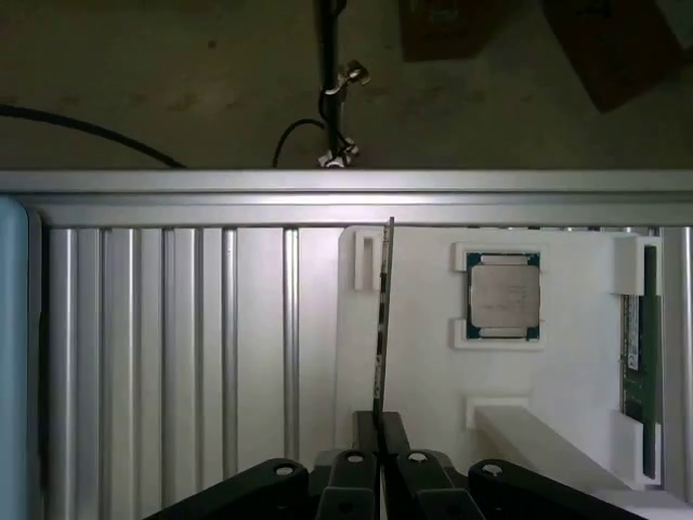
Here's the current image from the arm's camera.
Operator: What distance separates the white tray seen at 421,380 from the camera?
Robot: approx. 27 centimetres
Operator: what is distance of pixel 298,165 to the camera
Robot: approx. 112 centimetres
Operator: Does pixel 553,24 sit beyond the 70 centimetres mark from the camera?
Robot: yes
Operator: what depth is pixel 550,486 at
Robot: approx. 9 centimetres
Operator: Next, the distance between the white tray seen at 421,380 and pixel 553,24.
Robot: approx. 129 centimetres
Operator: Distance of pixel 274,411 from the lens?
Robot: approx. 27 centimetres
